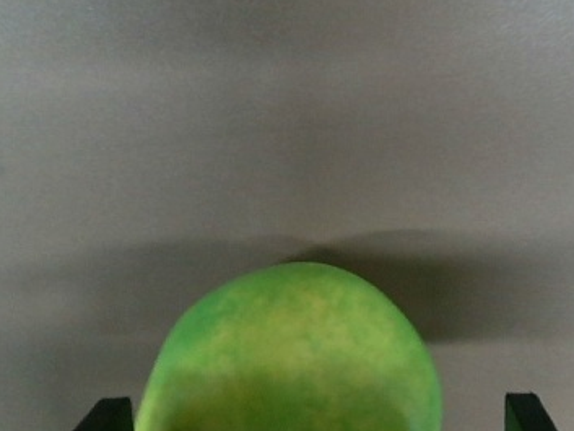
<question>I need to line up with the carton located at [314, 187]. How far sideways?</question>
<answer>Not in this picture</answer>
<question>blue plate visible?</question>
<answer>No</answer>
<question>What's the straight-line gap from fingertip to the apple located at [291, 418]?</question>
<answer>Roughly 2.2 cm</answer>
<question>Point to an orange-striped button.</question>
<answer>No orange-striped button in view</answer>
